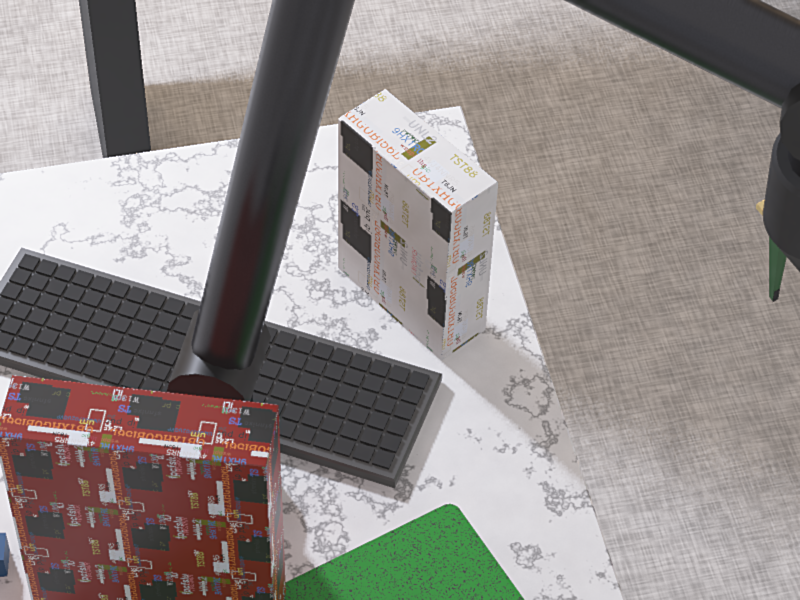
depth of the box at (415, 223)
[meters] Digits only.
=> 1.9
Tell me: the keyboard at (143, 341) or point (738, 115), which is nearer the camera?
=> keyboard at (143, 341)
How far does the camera sit from point (189, 285)? [meters] Digits only.
=> 2.0
Say how much deeper point (324, 226) sits than point (7, 450). [meters] Digits only.
=> 0.5
